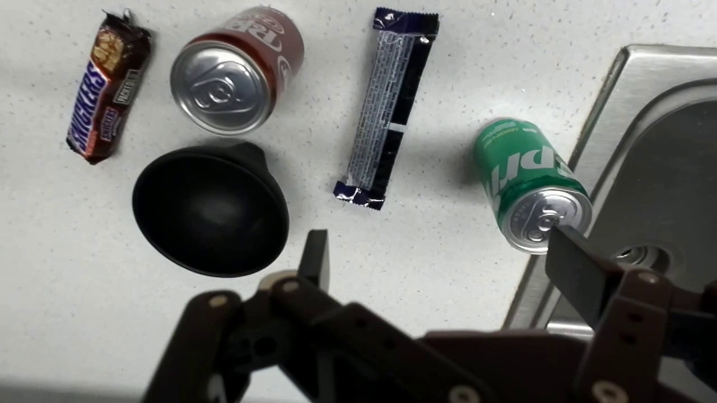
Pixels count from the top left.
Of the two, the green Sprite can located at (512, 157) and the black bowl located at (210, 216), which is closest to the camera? the green Sprite can
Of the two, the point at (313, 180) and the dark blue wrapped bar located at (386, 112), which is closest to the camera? the dark blue wrapped bar located at (386, 112)
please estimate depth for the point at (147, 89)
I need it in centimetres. 33.6 cm
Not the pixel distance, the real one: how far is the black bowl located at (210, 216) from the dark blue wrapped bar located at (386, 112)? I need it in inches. 7.0 in
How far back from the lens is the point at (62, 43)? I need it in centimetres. 31.9 cm
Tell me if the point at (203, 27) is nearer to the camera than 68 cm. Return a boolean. true
